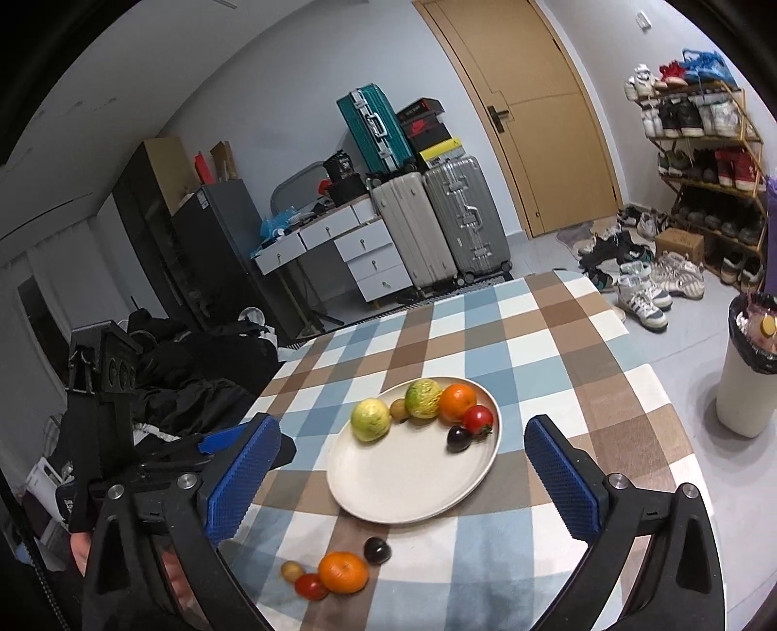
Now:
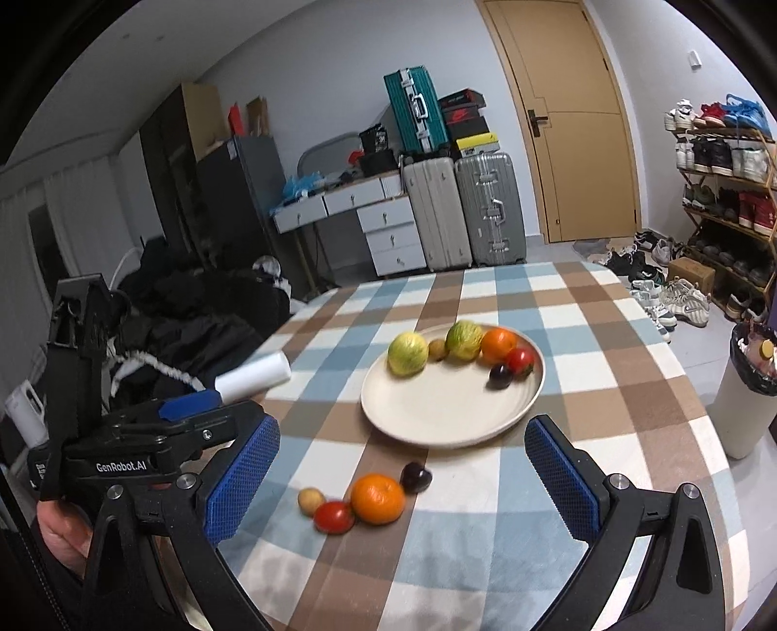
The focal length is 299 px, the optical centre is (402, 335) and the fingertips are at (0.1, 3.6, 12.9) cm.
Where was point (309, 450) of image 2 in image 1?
[291, 523]
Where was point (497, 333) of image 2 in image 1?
[454, 391]
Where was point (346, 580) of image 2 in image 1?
out of view
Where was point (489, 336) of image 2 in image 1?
[445, 395]
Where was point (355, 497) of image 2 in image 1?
[321, 573]
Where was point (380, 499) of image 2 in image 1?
[342, 575]
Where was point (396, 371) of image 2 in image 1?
[360, 438]
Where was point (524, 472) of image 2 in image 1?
[477, 541]
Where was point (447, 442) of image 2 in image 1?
[404, 518]
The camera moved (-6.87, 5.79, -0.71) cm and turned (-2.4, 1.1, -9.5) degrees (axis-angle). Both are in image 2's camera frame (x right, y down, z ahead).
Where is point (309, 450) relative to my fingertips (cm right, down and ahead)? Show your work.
Same point in image 1: (291, 523)
Lens distortion: too large to triangulate
Depth by eye ≈ 29.7 cm
Right of the camera ≈ -10.2 cm
Down from the camera ≈ 12.5 cm
Offset = (right, down, depth) − fingertips = (-10.2, 12.5, 29.7) − (0.1, 3.6, 12.9) = (-10.3, 8.9, 16.8) cm
Would the fingertips close on that exact spot? no
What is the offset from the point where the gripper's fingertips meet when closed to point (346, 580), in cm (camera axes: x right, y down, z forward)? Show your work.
Same point in image 1: out of view, so can't triangulate
Depth by eye ≈ 16.4 cm
Right of the camera ≈ -4.2 cm
Down from the camera ≈ 18.2 cm
Offset = (right, down, depth) − fingertips = (-4.2, 18.2, 16.4) − (0.1, 3.6, 12.9) = (-4.3, 14.6, 3.5) cm
Would the fingertips close on that exact spot? no
